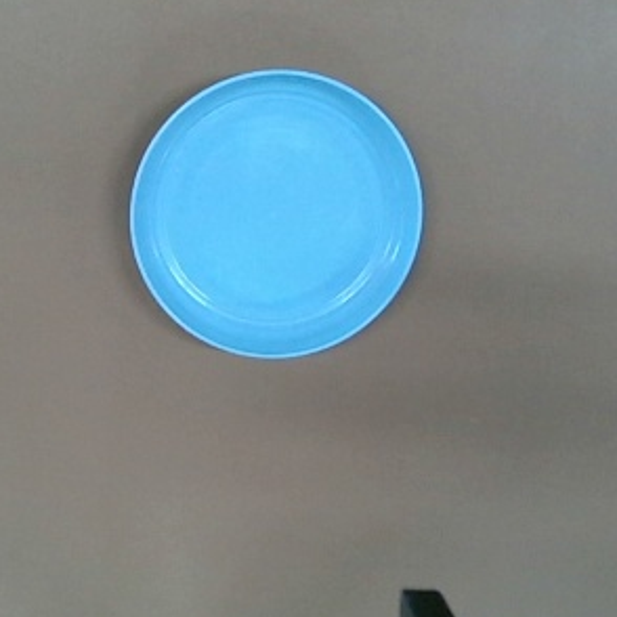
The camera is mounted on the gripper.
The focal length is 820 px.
- How wide is the plate from the gripper's point of view? Use meters. Leave out the unit.
= 0.200
- What's the depth of the plate in this frame? Use meters. Leave out the unit.
= 0.570
